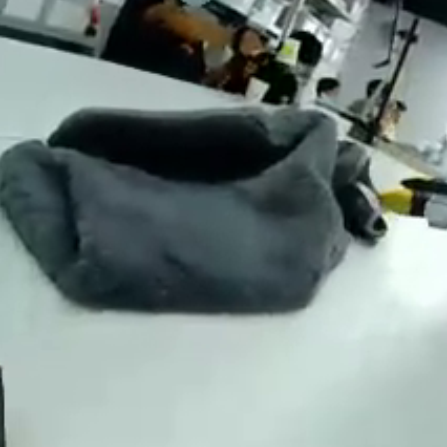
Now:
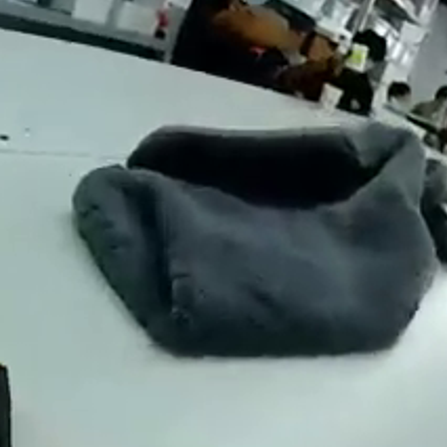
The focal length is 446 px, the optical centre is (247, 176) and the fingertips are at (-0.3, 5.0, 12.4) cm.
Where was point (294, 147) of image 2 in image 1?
[206, 127]
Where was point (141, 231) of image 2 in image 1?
[56, 200]
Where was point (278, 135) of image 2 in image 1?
[190, 116]
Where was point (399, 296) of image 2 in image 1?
[308, 262]
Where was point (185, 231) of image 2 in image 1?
[99, 202]
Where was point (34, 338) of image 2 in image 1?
out of view
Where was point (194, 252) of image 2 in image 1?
[107, 221]
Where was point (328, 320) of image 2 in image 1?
[238, 282]
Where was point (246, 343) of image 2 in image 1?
[153, 300]
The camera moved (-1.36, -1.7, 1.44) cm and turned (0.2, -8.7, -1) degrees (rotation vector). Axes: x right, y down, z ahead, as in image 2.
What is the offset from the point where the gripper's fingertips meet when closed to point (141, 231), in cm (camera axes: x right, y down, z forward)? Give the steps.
Same point in image 1: (56, 200)
Lens distortion: noticeable, but triangulation still works here
Corrected for the turn = (56, 200) rotated by (-0.2, 8.7, 1) degrees = (131, 198)
Disparity in y = 198 - 231 = -33 px
Pixels from centre = 198 - 176 = 22 px
Depth = (focal length * move down - pixels from centre * move ahead) / disparity = (446 * (-1.7) - 22 * 1.44) / (-33) = (-758.2 - 31.68) / (-33) = -789.88 / (-33) = 23.9 cm
Right of the camera ~ -5.8 cm
Down from the camera ~ 3.1 cm
Offset = (right, down, depth) - fingertips = (-5.8, 3.1, 23.9) - (-0.3, 5.0, 12.4) = (-5.5, -1.9, 11.5) cm
Would the fingertips close on that exact spot? no
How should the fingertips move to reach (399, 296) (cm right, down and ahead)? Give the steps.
Same point in image 1: (308, 262)
Lens distortion: too large to triangulate
Estimated depth ~ 26.2 cm
Right of the camera ~ 9.6 cm
Down from the camera ~ 7.6 cm
Offset = (right, down, depth) - fingertips = (9.6, 7.6, 26.2) - (-0.3, 5.0, 12.4) = (9.9, 2.6, 13.8) cm
Would the fingertips close on that exact spot? no
